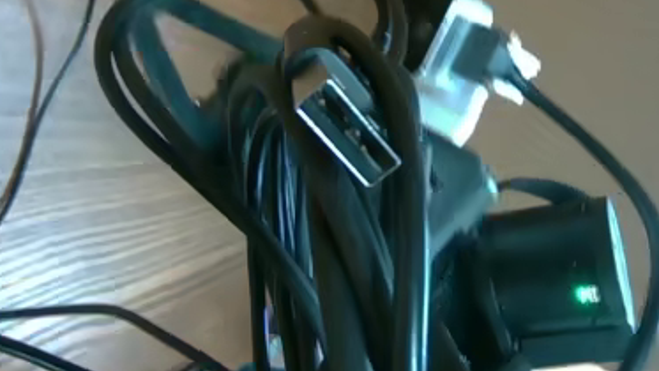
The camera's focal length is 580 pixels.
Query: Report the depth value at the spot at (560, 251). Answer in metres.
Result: Maybe 0.234 m.
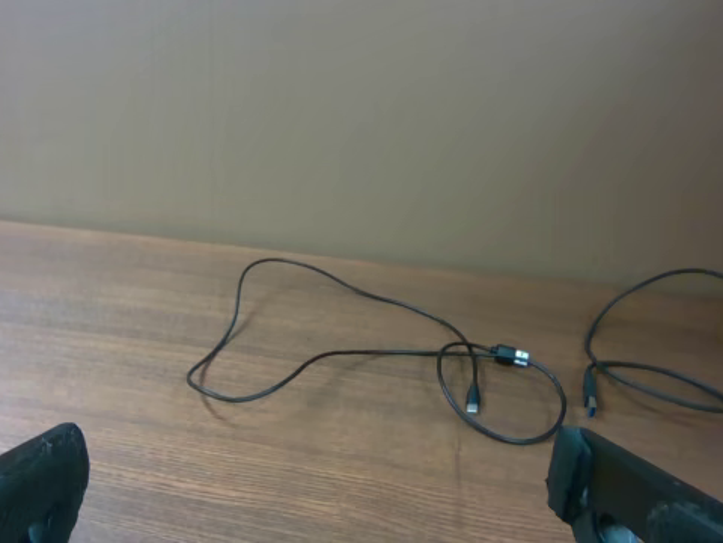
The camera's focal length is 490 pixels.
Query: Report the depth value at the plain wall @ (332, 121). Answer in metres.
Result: Maybe 0.587 m.
